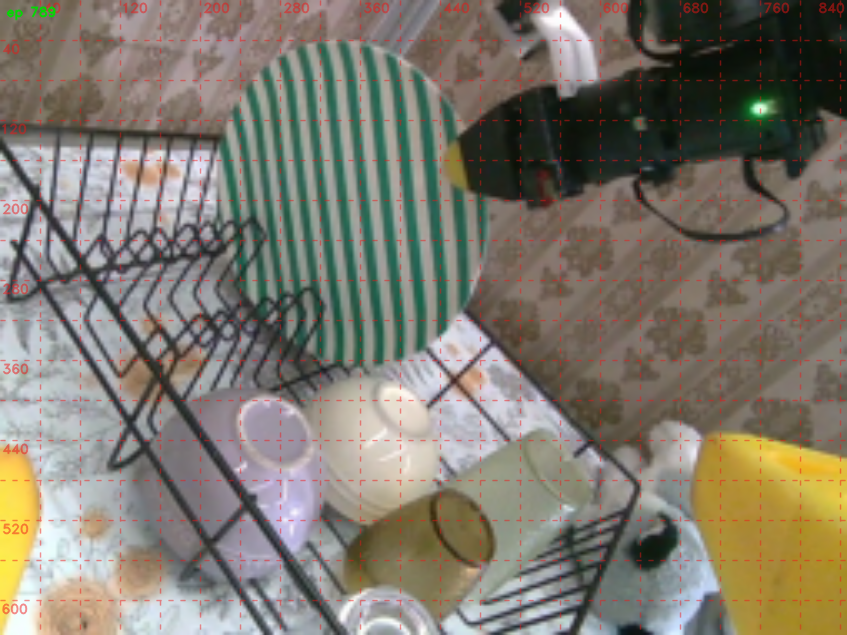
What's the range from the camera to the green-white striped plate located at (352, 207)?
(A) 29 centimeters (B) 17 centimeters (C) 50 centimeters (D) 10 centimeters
(C)
